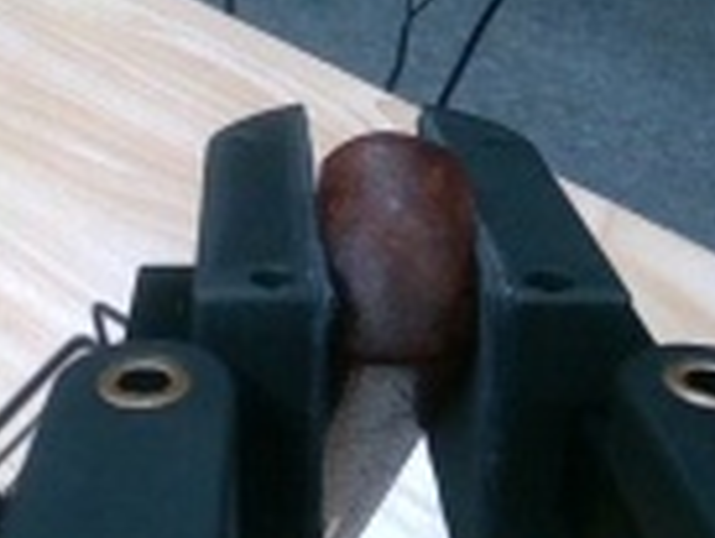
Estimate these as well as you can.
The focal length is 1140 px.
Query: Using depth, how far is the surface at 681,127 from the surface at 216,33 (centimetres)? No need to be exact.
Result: 91 centimetres.
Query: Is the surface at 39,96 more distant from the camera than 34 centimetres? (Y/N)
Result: Y.
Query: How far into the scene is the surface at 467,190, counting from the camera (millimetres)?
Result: 94 millimetres.
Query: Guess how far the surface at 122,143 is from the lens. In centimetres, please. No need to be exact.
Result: 54 centimetres.
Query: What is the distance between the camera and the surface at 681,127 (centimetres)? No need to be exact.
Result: 137 centimetres.
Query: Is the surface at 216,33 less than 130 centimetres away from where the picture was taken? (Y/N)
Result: Y.
